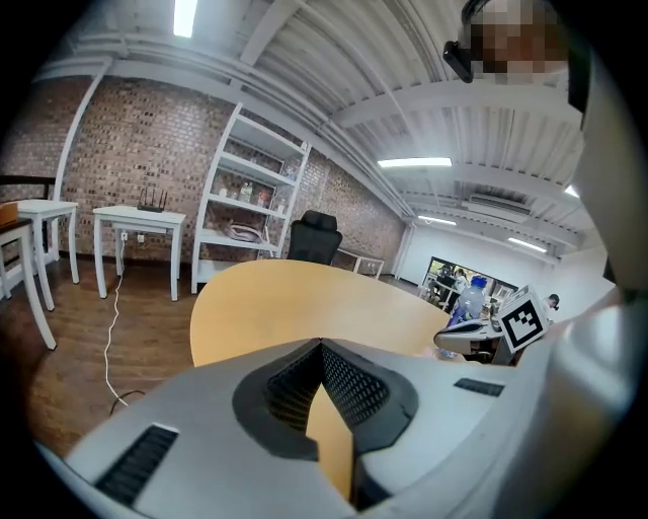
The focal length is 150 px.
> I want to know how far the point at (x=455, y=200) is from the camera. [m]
3.01 m.
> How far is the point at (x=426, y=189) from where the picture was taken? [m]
3.36 m.
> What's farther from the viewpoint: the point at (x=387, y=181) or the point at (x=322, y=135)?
The point at (x=387, y=181).
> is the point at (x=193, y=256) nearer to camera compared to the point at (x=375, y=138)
Yes.
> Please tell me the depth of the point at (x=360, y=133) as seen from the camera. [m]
2.23 m.
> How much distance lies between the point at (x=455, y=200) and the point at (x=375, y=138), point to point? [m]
2.59 m.
